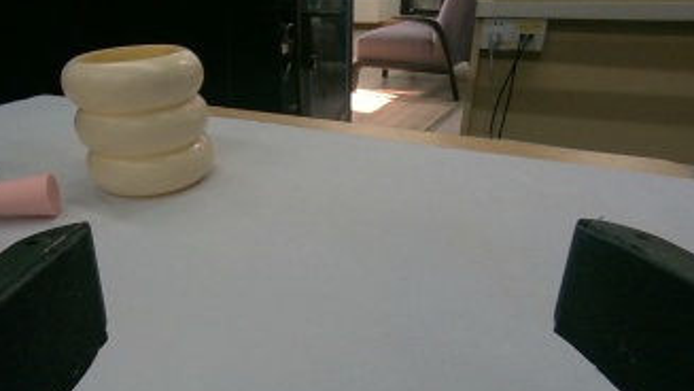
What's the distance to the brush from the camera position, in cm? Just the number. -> 32.3
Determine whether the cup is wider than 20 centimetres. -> No.
